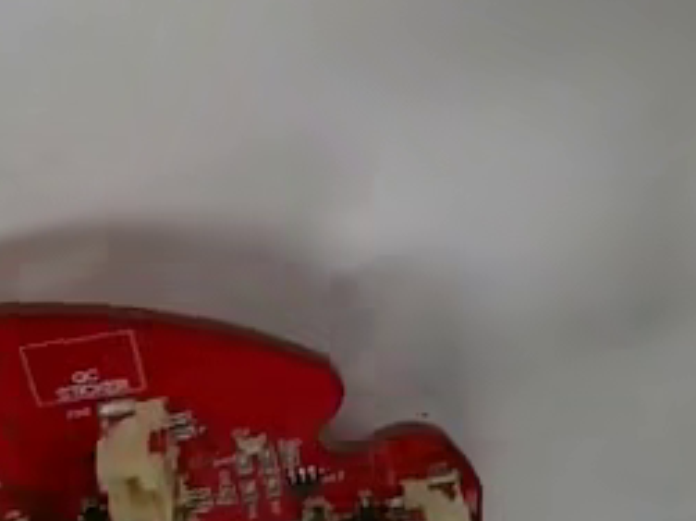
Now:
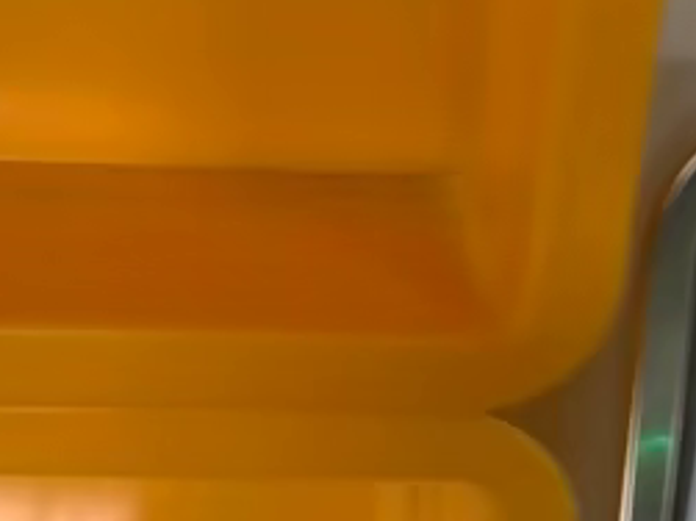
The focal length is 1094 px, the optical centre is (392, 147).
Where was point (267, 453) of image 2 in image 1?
out of view
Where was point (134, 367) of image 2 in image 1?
out of view
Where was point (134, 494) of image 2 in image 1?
out of view
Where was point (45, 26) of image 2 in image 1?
out of view
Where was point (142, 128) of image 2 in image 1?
out of view
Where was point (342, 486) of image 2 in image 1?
out of view
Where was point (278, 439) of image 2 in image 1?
out of view
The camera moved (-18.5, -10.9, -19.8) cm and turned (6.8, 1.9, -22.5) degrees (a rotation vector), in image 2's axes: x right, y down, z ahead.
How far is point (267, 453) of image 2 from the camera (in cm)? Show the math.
Same point in image 1: out of view, so can't triangulate
Estimated depth ≈ 19.4 cm
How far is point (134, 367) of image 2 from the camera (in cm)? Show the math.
Same point in image 1: out of view, so can't triangulate
Estimated depth ≈ 18.7 cm
